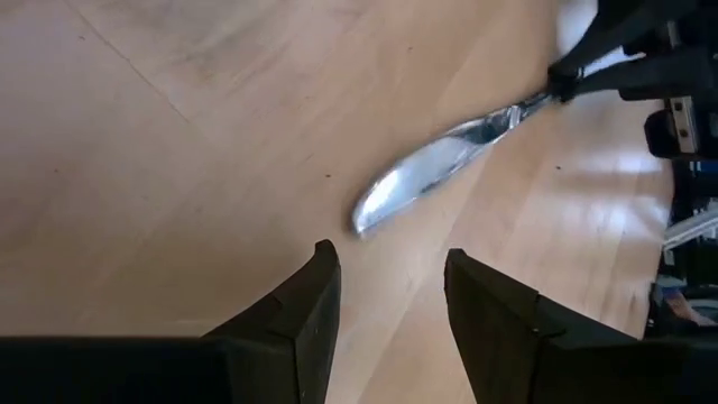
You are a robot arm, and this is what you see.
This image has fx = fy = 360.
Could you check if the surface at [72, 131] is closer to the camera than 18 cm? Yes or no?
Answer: Yes.
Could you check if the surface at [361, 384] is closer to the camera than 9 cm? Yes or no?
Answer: No.
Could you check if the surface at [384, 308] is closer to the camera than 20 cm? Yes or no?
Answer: Yes.
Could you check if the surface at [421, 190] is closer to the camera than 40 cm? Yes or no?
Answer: Yes.
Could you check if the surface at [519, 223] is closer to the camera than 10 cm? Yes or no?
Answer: No.
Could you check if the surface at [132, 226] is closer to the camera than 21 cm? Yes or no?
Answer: Yes.
